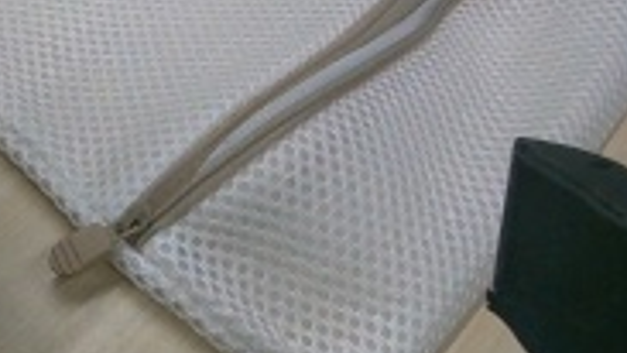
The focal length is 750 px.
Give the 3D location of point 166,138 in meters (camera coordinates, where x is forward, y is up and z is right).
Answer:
(0.210, 0.011, -0.042)

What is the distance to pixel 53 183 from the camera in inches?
7.72

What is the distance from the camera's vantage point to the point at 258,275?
19.6 cm

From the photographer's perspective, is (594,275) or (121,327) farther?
(121,327)

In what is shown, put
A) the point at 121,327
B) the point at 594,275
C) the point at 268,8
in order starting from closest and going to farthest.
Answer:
1. the point at 594,275
2. the point at 121,327
3. the point at 268,8

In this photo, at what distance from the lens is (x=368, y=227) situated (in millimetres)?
212

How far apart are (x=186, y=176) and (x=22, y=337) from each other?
0.199ft

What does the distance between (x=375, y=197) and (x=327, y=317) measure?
40 millimetres

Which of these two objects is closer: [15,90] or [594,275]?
[594,275]

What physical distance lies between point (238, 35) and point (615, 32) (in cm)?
13.7

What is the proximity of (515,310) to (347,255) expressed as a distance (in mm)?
106

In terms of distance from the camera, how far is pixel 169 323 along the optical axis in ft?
0.62

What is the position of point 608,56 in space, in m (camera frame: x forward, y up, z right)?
(0.275, 0.042, 0.099)

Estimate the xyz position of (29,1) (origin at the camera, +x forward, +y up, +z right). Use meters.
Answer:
(0.224, 0.056, -0.091)

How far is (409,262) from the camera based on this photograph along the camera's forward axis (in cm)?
21.3

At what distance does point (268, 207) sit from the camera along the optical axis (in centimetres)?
20.5

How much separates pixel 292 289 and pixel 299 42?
8.4 centimetres

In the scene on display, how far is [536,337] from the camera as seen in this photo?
3.84 inches

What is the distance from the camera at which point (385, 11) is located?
0.834ft

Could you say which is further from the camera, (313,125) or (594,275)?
(313,125)

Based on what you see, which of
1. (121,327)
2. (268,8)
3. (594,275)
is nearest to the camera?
(594,275)

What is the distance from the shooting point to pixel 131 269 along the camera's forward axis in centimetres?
19.0
